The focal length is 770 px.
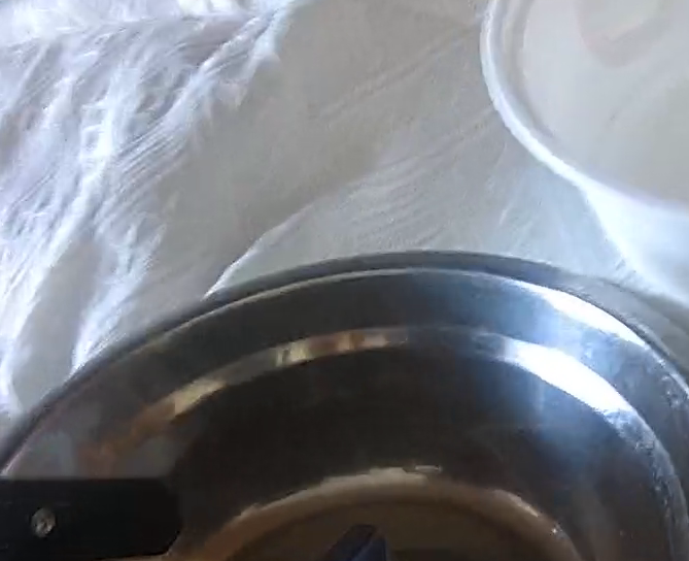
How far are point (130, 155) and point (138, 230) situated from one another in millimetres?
38

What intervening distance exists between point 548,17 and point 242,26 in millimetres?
146

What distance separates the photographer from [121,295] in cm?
27.2

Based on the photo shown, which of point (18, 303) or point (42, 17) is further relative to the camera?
point (42, 17)

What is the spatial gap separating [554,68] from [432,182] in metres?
0.072

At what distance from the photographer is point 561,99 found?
210 millimetres

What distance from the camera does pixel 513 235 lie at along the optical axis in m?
0.251

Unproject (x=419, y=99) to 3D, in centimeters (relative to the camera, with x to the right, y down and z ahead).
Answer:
(2.6, -6.8, 28.2)

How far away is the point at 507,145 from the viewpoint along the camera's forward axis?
0.270 meters

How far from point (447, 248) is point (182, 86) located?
132 millimetres

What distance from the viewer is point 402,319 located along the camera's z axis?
0.156m

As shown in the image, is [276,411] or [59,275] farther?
[59,275]

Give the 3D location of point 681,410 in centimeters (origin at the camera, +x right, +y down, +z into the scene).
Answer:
(5.4, 2.1, 11.5)

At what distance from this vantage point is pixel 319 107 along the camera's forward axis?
281 millimetres

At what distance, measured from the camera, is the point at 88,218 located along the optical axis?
29.2 centimetres

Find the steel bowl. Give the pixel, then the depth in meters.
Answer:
(462, 448), 0.153 meters

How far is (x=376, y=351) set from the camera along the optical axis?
16.0cm

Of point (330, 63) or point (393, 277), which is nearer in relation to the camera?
point (393, 277)
